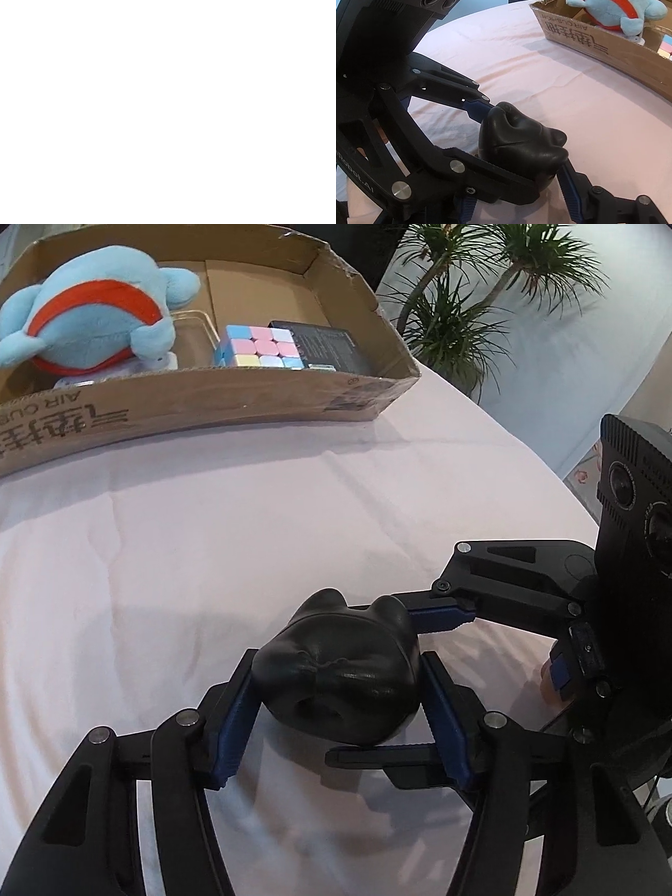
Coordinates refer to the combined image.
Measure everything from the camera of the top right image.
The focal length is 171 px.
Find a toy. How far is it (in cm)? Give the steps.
Position in the image: (518, 141)
Endpoints: (481, 123), (560, 166)
Apparent size = √((560 − 481)² + (166 − 123)²) = 90 px
True size ≈ 5.1 cm
Depth = focal length × true size ÷ apparent size = 171 × 5.1 ÷ 90 = 9.7 cm
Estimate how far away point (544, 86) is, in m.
0.227
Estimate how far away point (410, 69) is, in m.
0.103
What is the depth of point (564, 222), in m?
0.108
